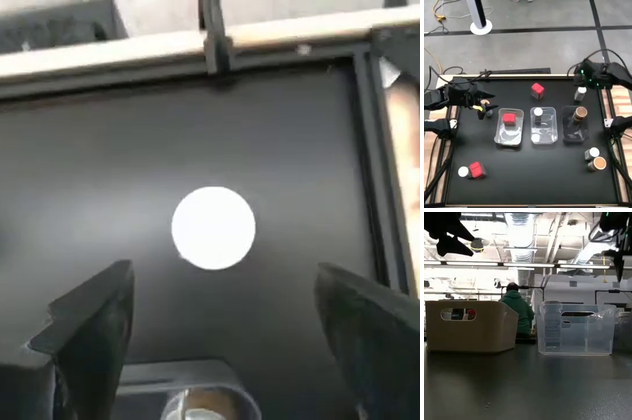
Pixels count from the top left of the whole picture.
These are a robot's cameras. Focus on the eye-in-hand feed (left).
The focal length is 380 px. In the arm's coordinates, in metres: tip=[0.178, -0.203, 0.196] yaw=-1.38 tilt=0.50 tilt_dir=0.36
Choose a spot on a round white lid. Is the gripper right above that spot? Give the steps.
Round white lid: at (214, 228)
Going straight down, the gripper lands at: (225, 268)
Offset right in the image ≈ -0.007 m
Offset up in the image ≈ 0.023 m
Image right, in the arm's axes = (cos(yaw), sin(yaw)) = (cos(-1.38), sin(-1.38)) = (0.190, -0.982)
Image up, in the arm's axes = (-sin(yaw), cos(yaw)) = (0.982, 0.190)
Move = offset right * image right + offset up * image up = -0.007 * (0.190, -0.982) + 0.023 * (0.982, 0.190) = (0.021, 0.011) m
New position = tip + move = (0.178, -0.203) + (0.021, 0.011) = (0.199, -0.192) m
Distance to move = sqrt(0.021^2 + 0.011^2) = 0.024 m
Lined up (within 0.02 m)? 0.024 >= 0.02, so no
